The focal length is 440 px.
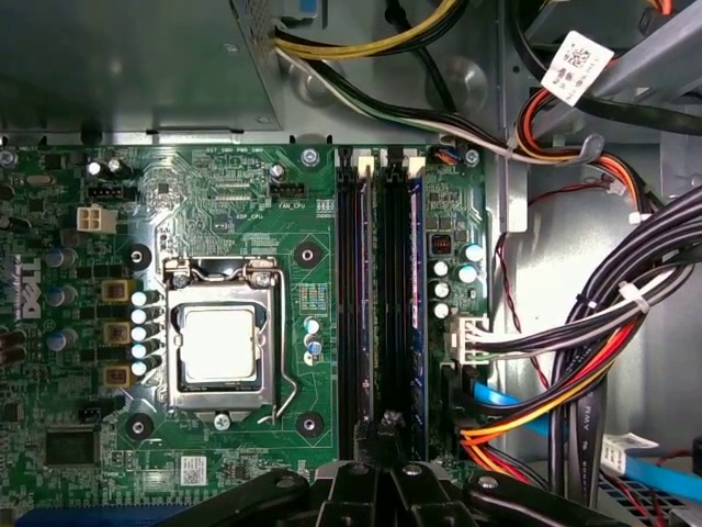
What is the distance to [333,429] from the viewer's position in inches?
7.61

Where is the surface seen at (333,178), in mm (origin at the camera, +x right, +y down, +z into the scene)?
(-7, -41, 194)

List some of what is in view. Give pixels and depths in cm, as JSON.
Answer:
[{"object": "thin blue ram stick", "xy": [417, 298], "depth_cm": 17.3}, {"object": "silver processor socket", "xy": [221, 346], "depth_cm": 18.6}]

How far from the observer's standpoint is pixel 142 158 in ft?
0.628

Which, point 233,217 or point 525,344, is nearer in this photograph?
point 525,344

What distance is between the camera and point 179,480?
19.0cm

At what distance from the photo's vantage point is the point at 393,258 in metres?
0.187

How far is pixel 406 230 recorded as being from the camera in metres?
0.184

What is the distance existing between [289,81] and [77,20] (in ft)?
0.341

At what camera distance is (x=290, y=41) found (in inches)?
7.03

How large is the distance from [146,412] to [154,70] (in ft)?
0.458

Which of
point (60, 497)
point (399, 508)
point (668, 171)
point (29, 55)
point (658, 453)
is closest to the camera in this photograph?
point (399, 508)

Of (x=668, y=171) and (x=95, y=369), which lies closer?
(x=668, y=171)

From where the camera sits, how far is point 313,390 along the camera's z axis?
0.632ft

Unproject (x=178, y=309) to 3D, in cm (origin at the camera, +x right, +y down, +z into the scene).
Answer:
(-7.4, 1.7, 18.6)

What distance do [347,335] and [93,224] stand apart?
0.381 ft

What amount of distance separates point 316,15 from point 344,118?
0.168ft

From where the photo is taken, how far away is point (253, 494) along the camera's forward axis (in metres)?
0.097
